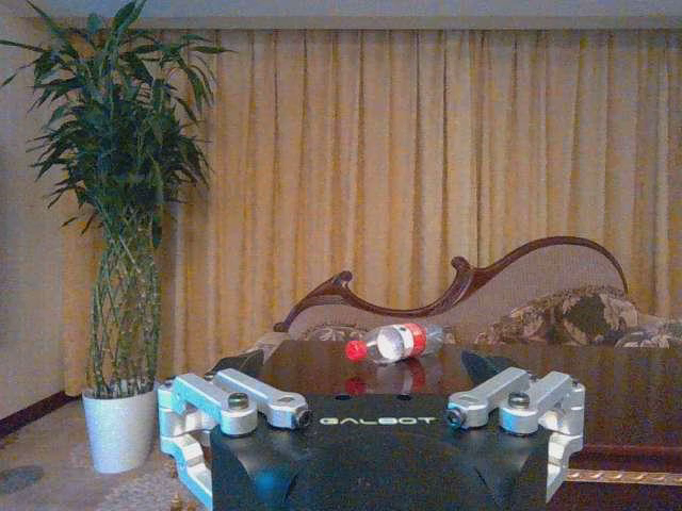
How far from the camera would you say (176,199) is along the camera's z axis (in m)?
2.11

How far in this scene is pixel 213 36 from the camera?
2560 millimetres

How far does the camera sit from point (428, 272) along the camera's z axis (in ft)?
8.33

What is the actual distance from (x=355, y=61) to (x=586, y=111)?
4.747ft

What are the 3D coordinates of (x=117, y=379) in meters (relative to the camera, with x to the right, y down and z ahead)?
(-1.070, 0.562, 1.973)

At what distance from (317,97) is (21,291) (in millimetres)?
2028

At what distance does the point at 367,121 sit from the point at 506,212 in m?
1.02

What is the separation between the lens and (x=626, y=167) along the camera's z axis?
2535 mm

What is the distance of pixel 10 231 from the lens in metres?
2.24

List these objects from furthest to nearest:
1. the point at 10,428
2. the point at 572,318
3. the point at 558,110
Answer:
the point at 558,110, the point at 10,428, the point at 572,318

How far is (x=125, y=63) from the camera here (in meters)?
2.00

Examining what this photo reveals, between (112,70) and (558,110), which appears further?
(558,110)

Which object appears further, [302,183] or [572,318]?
[302,183]

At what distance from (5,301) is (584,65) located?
358.8 centimetres

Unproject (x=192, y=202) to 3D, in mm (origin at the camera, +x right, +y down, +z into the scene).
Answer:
(-935, -361, 2589)

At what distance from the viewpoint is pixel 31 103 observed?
2.35 meters

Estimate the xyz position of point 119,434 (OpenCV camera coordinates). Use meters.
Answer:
(-0.995, 0.775, 1.850)

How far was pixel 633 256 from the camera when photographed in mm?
2555

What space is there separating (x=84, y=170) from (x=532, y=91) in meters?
2.49

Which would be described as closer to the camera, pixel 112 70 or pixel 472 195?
pixel 112 70

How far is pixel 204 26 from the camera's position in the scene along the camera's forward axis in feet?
8.20

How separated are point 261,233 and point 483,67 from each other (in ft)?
5.59

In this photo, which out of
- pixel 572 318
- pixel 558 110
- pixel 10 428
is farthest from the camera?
pixel 558 110
